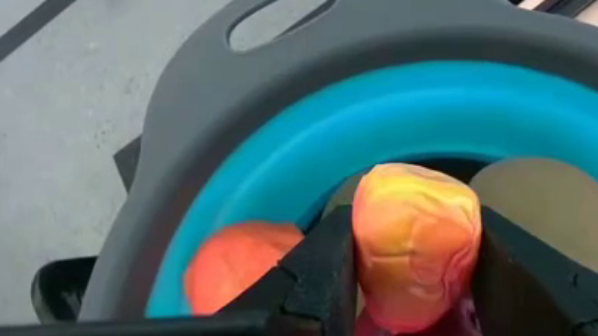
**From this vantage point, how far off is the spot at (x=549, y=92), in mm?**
127 mm

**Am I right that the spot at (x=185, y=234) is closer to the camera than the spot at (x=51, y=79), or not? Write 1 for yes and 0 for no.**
1

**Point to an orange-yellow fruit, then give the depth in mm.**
(x=413, y=243), 87 mm

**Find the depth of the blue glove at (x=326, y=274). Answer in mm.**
Not in the image

